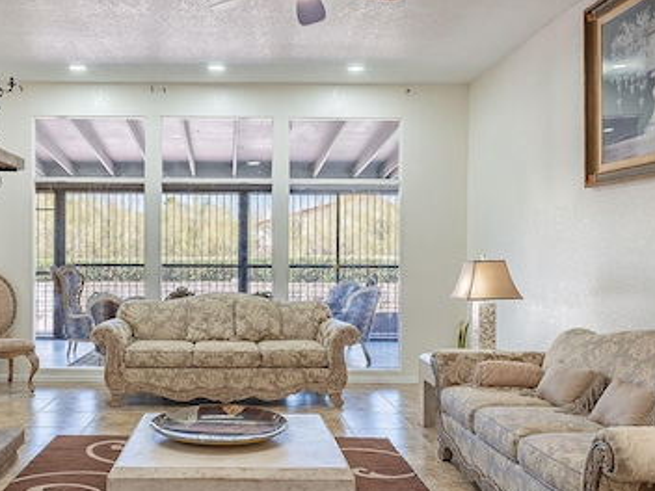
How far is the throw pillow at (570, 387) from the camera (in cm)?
370.7
